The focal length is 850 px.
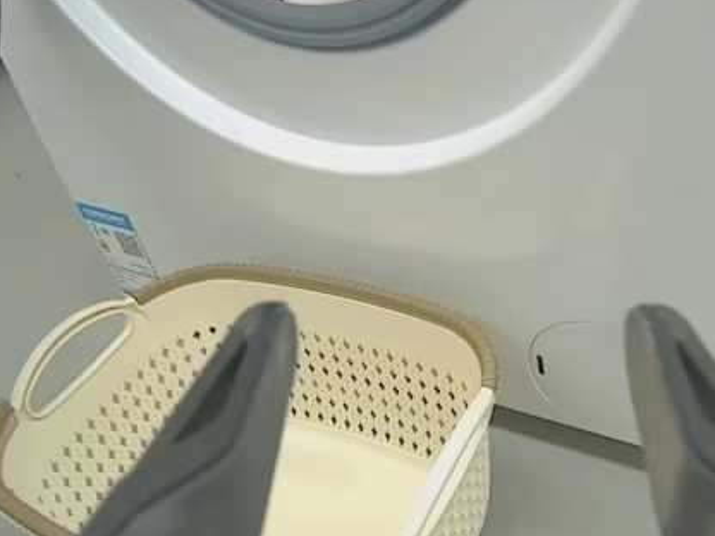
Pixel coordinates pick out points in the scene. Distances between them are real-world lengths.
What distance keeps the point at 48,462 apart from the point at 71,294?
38.9cm

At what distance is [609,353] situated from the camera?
1.726 ft

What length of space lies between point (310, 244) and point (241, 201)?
0.194ft

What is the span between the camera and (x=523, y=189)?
0.48 m

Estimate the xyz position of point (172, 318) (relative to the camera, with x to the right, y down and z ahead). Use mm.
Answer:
(-133, 36, 624)

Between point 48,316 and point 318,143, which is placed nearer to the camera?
point 318,143

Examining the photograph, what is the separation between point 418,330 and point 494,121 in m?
0.15

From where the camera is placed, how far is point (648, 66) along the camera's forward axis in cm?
40.4

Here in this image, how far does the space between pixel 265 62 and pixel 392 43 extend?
3.83 inches

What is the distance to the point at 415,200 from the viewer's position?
527 millimetres

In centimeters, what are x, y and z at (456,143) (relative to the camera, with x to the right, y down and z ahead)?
(5.8, -7.4, 49.7)

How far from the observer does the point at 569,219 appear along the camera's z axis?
1.573ft

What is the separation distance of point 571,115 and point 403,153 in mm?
118

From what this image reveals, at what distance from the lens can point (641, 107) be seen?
419 millimetres

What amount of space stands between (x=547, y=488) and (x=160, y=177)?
365 millimetres

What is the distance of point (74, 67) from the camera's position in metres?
0.63

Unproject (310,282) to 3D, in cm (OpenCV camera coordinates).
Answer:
(-3.2, 0.9, 58.7)

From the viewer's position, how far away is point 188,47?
57.8cm

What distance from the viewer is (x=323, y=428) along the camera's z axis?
0.65m

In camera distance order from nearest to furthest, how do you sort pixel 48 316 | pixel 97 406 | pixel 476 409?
pixel 476 409 < pixel 97 406 < pixel 48 316

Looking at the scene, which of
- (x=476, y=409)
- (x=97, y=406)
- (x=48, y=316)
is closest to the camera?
(x=476, y=409)

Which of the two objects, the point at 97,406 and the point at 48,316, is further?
the point at 48,316

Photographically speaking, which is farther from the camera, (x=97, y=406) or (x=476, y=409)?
(x=97, y=406)
